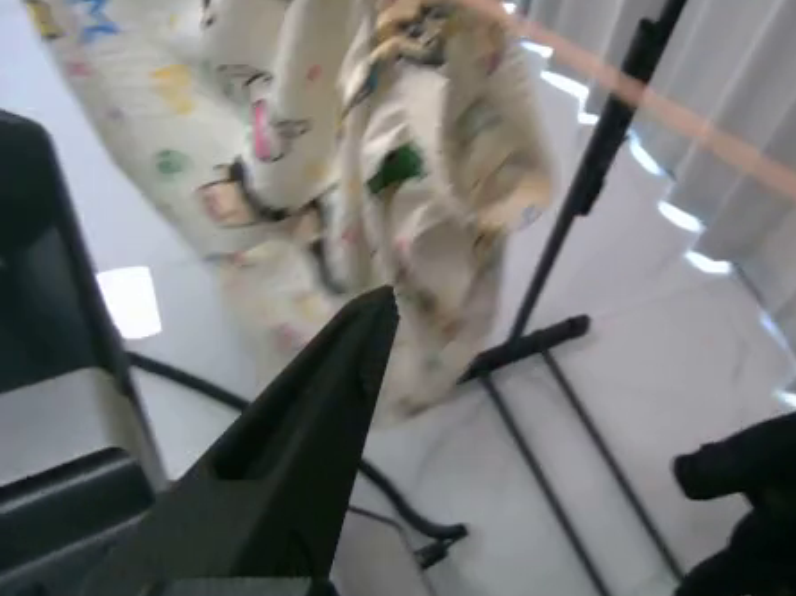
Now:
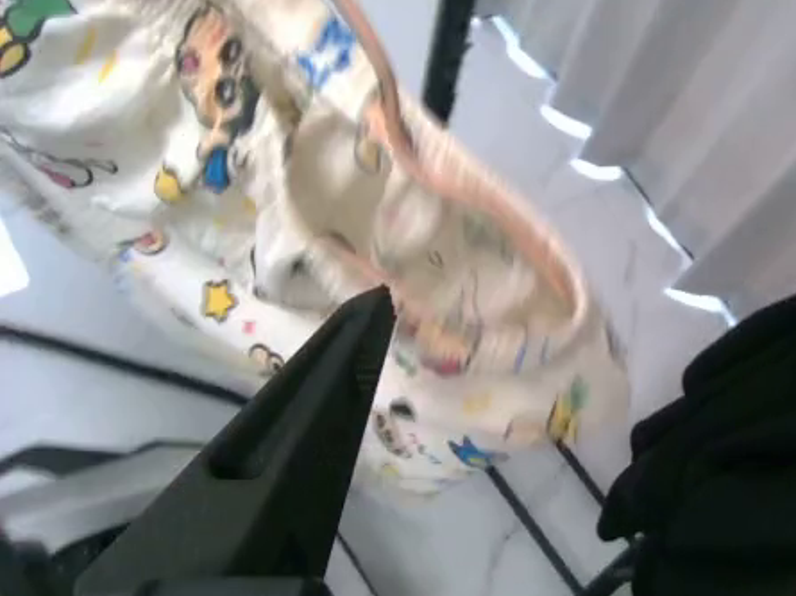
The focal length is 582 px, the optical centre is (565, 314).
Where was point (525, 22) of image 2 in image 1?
[650, 122]
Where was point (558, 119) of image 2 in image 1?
[675, 214]
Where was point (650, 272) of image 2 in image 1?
[760, 373]
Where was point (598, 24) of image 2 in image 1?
[724, 127]
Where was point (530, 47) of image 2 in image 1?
[651, 147]
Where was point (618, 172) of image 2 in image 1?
[729, 267]
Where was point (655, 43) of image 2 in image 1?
[783, 148]
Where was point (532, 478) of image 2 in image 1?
[627, 578]
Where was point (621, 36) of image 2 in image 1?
[747, 140]
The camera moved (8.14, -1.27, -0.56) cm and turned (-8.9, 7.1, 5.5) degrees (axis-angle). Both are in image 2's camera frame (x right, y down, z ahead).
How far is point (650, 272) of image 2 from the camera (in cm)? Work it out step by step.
Same point in image 1: (760, 373)
Lens distortion: small
Without the rotation = (760, 373) rotated by (8.9, -7.1, -5.5) degrees = (683, 267)
Disparity in x = 683 − 650 = 33 px
Pixels from centre = 683 − 565 = 118 px
Depth = (focal length × move right − pixels from centre × move ahead) / disparity = (582 × 8.14 − 118 × (-0.56)) / 33 = (4737.48 − (-66.08)) / 33 = 4803.56 / 33 = 145.6 cm
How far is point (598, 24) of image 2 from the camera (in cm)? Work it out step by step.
Same point in image 1: (724, 127)
Lens distortion: small
Without the rotation = (724, 127) rotated by (8.9, -7.1, -5.5) degrees = (633, 15)
Disparity in x = 633 − 598 = 35 px
Pixels from centre = 633 − 565 = 68 px
Depth = (focal length × move right − pixels from centre × move ahead) / disparity = (582 × 8.14 − 68 × (-0.56)) / 35 = (4737.48 − (-38.08)) / 35 = 4775.56 / 35 = 136.4 cm
